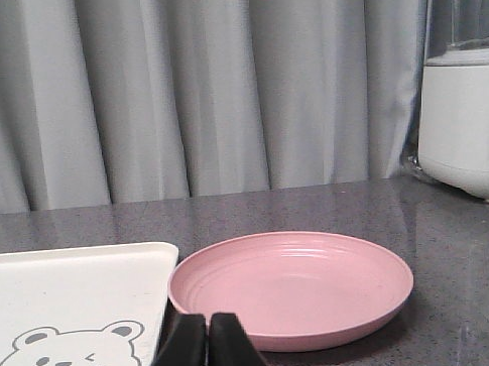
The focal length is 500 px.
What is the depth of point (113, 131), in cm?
78.4
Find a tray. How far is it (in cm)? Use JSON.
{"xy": [18, 322], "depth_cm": 43.6}
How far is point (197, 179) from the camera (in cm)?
81.0
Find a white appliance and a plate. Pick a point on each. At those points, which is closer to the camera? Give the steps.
White appliance: pixel (481, 111), depth ≈ 58.0 cm
Plate: pixel (294, 286), depth ≈ 44.3 cm
Depths: 44.3 < 58.0
Closer: plate
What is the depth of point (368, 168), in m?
0.793
